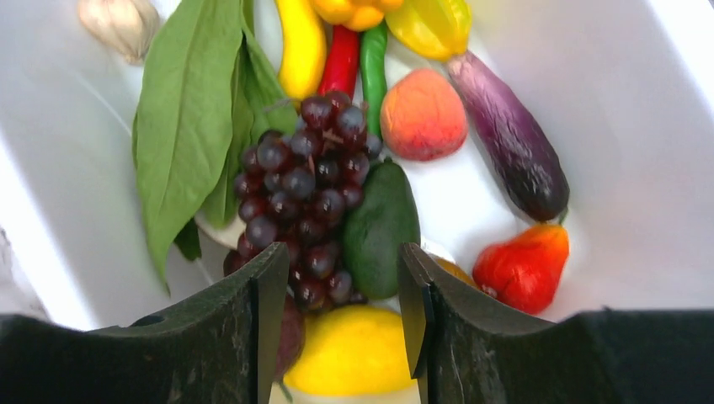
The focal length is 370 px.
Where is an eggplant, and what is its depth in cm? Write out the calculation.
Location: (521, 151)
Opposite edges: (466, 53), (556, 217)
Size in pixels = sqrt((556 - 466)**2 + (217 - 53)**2) = 187 px
True size ~ 14.3 cm
Distance = focal length * true size / size in pixels = 370 * 14.3 / 187 = 28.3 cm
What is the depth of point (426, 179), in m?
0.301
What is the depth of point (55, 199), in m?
0.169
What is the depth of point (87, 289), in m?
0.160
